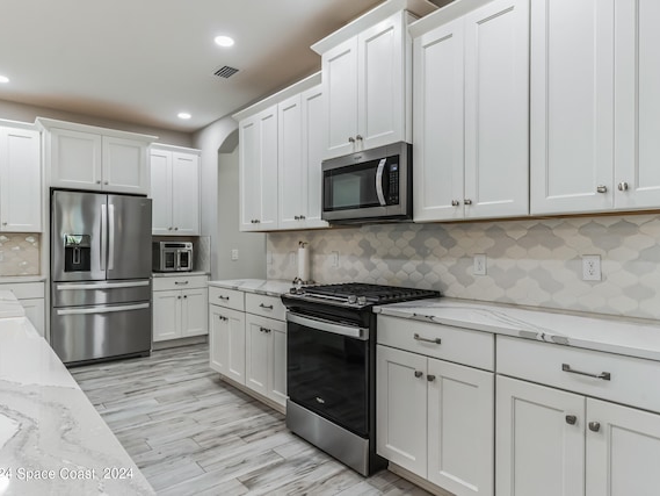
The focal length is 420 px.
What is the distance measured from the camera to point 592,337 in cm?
149

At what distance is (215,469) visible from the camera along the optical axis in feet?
7.78

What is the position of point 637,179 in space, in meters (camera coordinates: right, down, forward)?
(1.18, -0.26, 1.59)

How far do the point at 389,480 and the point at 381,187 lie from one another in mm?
1587

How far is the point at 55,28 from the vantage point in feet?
10.2

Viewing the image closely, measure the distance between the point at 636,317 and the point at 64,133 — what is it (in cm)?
503

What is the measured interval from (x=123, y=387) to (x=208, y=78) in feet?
9.54

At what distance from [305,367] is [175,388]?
5.59ft

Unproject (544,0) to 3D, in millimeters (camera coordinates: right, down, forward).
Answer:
(948, -1091, 1846)

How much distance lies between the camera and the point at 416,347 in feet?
6.71

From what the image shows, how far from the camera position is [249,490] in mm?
2158

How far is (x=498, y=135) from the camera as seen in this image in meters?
2.01

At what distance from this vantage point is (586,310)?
77.4 inches

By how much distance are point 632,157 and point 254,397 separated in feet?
9.82

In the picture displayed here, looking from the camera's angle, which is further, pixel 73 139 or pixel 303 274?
pixel 73 139

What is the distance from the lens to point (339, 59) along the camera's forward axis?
279 cm

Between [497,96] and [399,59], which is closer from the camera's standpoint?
[497,96]

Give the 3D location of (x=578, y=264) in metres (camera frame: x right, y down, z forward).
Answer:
(1.19, 0.08, 2.00)

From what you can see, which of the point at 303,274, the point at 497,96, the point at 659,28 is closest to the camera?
the point at 659,28

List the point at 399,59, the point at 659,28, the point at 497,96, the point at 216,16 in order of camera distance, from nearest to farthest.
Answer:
the point at 659,28 < the point at 497,96 < the point at 399,59 < the point at 216,16

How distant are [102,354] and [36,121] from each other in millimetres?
2457

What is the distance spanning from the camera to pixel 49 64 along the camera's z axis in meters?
3.71

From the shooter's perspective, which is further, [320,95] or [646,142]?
[320,95]
